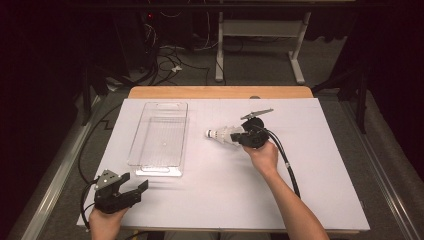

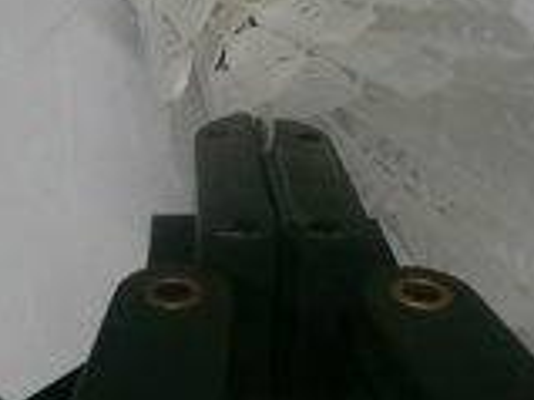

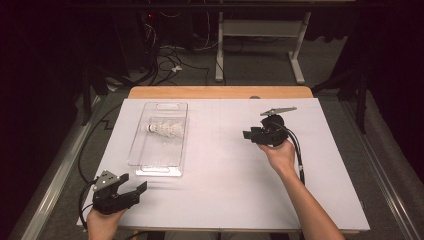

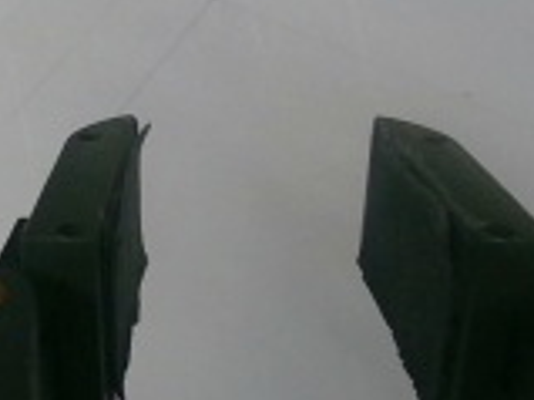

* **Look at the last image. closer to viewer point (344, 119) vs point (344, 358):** point (344, 358)
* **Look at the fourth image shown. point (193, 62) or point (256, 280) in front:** point (256, 280)
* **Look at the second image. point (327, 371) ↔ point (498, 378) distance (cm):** 2
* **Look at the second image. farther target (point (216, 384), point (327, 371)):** point (327, 371)
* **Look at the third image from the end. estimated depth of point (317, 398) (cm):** 8
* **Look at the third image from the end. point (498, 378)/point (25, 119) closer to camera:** point (498, 378)
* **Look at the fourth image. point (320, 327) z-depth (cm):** 18
